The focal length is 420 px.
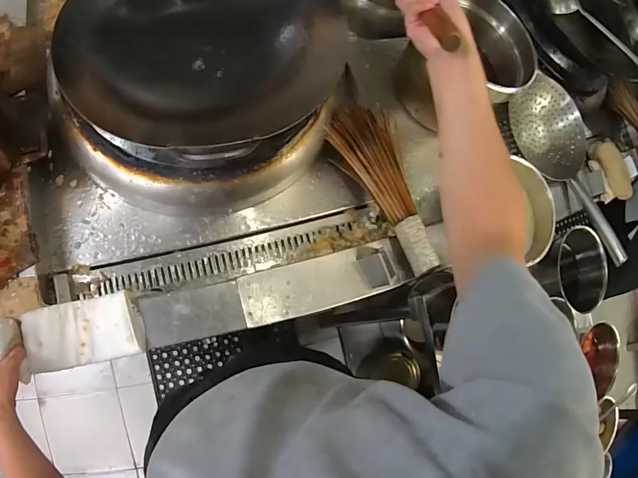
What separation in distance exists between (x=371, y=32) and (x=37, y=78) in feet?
2.252

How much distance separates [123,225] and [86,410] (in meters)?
0.826

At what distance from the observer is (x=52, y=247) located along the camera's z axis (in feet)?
2.018

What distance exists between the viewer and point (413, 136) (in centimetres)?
74.2

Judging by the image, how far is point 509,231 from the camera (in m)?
0.381

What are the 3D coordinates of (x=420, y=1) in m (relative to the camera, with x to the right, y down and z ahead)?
(0.135, -0.257, 0.417)

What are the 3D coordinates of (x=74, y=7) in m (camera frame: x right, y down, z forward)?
(-0.348, -0.351, 0.480)

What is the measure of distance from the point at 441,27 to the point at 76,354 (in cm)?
62.4

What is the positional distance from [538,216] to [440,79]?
1.352 feet

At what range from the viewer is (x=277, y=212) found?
0.719 m

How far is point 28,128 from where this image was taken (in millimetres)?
597

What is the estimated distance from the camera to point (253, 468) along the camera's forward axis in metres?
0.271

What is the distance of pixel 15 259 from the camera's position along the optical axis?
0.527 m

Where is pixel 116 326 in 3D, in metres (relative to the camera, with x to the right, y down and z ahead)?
(-0.278, 0.131, 0.537)

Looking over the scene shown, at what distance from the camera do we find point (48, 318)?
50.8 centimetres

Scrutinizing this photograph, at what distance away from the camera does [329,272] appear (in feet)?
2.095
